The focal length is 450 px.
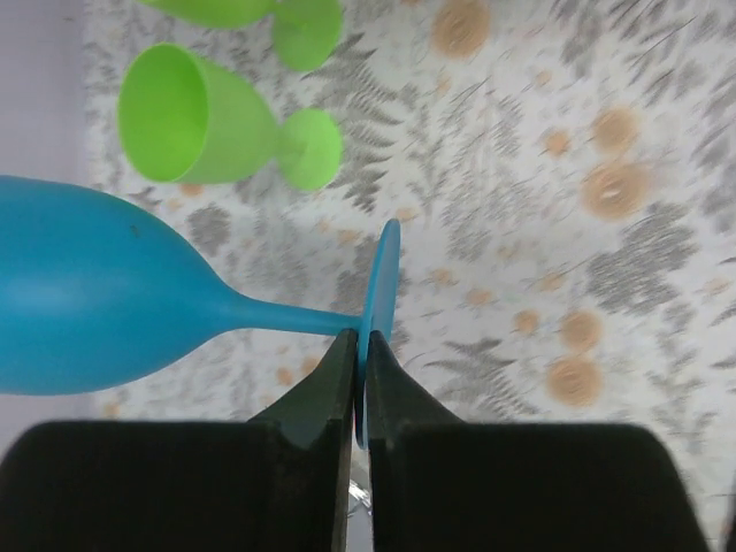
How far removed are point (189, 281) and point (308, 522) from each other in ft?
0.372

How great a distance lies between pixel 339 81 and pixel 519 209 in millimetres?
196

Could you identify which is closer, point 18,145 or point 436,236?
point 436,236

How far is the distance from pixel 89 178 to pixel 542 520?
0.667 metres

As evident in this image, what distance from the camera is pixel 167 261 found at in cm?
14.8

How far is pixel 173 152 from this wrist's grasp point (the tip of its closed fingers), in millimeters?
244

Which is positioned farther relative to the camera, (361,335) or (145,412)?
(145,412)

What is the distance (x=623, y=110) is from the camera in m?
0.311

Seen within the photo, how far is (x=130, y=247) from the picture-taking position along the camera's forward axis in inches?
5.65

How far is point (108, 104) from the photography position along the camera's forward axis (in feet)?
1.743

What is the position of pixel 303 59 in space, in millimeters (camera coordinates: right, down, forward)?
(-63, -206, 411)

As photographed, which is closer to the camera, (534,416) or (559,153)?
(559,153)

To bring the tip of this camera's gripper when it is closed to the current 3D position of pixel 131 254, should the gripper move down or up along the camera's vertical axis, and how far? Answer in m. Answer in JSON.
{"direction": "up", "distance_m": 0.027}

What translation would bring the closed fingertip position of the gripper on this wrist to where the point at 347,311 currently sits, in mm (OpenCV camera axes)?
(-18, 9, 278)

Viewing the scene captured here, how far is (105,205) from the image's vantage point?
15.2cm

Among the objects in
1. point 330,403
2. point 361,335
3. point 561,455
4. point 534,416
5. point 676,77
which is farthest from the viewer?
point 534,416

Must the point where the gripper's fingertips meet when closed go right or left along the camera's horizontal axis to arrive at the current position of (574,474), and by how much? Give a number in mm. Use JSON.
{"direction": "right", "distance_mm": 18}

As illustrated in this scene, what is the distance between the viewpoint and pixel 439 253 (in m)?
0.381

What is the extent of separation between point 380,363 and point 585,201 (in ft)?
0.917

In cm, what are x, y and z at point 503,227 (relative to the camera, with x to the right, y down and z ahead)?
(10.5, -4.4, 35.6)

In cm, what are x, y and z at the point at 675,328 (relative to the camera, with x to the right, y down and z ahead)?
(21.7, 3.3, 31.5)

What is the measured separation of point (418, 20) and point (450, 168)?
124 mm

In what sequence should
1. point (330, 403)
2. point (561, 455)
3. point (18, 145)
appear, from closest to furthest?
point (561, 455), point (330, 403), point (18, 145)

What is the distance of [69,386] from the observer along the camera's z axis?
0.478 ft

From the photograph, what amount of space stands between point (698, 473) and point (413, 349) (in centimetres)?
23.0

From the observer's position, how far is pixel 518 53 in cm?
33.5

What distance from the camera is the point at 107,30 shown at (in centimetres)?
51.6
